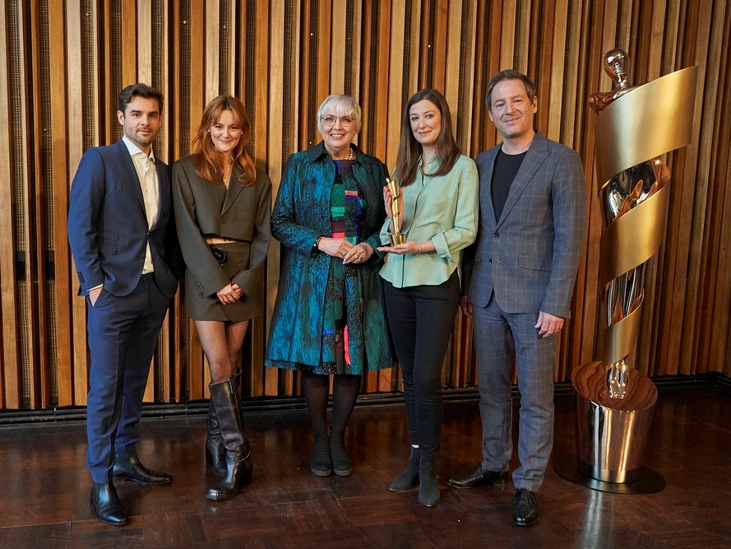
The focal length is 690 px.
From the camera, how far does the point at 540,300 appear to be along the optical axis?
10.1ft

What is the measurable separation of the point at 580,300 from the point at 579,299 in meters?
0.01

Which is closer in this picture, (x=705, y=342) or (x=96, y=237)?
(x=96, y=237)

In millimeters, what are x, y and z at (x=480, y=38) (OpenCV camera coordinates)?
(791, -1620, 4700)

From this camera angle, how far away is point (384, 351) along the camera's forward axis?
11.4ft

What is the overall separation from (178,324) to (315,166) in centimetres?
160

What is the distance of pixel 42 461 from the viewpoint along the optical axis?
3672 millimetres

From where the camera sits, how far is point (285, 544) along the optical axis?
112 inches

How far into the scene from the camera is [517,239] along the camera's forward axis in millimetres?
3052

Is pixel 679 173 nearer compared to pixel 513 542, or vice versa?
pixel 513 542

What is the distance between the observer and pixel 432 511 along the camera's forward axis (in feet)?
10.4

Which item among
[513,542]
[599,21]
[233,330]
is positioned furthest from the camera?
[599,21]

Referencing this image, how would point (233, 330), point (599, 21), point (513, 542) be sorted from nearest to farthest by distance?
point (513, 542) < point (233, 330) < point (599, 21)

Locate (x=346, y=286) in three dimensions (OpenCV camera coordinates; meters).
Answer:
(-0.09, 0.06, 3.41)

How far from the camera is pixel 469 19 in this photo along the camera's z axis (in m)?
4.69

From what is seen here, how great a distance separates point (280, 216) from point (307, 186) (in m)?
0.21

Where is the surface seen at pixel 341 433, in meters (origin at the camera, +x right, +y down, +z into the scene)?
(-0.12, 0.83, 3.60)

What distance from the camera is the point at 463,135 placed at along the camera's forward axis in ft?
15.6

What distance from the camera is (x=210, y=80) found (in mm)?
4241

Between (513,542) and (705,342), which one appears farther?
(705,342)

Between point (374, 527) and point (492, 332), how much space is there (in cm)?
103

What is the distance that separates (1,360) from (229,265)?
1805 millimetres

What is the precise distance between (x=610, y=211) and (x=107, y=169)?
2455 millimetres
